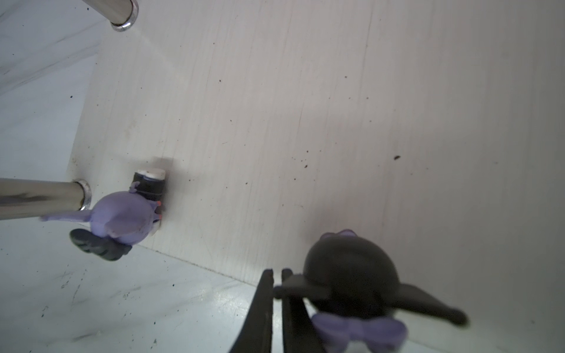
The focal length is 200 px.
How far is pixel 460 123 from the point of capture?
113mm

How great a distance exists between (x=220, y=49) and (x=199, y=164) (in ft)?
0.279

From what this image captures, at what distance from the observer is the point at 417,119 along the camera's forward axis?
0.118m

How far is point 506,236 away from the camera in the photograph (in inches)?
4.03

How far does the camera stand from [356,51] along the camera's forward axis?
130mm

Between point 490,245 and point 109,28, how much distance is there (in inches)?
12.69

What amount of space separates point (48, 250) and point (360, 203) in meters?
0.379

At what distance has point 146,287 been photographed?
218mm

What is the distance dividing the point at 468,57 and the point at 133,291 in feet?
1.142

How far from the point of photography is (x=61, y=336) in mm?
234

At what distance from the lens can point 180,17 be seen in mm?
166

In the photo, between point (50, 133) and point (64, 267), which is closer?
point (64, 267)

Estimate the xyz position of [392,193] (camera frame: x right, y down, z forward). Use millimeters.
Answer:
(69, 15, 116)

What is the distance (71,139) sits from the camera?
0.878 feet

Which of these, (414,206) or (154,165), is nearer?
(414,206)

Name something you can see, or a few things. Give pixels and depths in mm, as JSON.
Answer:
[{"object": "black-headed figurine", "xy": [351, 271], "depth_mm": 73}]

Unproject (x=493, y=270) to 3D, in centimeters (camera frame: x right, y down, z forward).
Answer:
(11.3, 5.0, 10.2)

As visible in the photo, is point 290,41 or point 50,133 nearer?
point 290,41
